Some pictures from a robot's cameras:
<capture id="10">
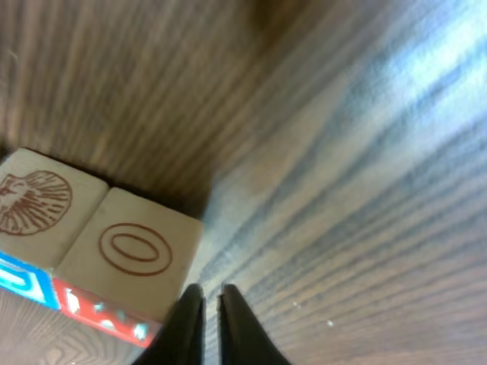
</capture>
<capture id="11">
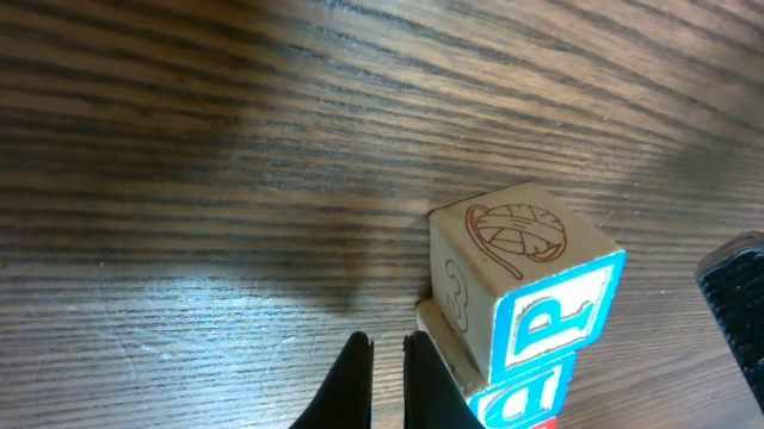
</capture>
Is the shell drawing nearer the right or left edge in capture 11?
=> Right
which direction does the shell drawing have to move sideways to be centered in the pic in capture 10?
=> Right
